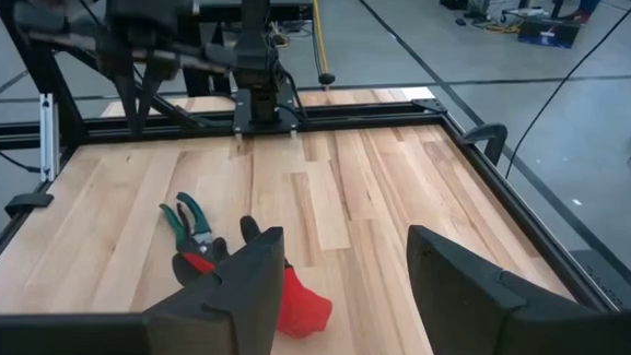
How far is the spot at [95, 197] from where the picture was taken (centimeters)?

55.5cm.

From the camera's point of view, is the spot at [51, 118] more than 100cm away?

No.

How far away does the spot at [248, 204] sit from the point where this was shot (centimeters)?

54.5cm.

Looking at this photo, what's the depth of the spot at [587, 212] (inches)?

70.2in.

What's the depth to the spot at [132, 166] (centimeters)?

62.0cm.

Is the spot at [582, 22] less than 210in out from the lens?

Yes.

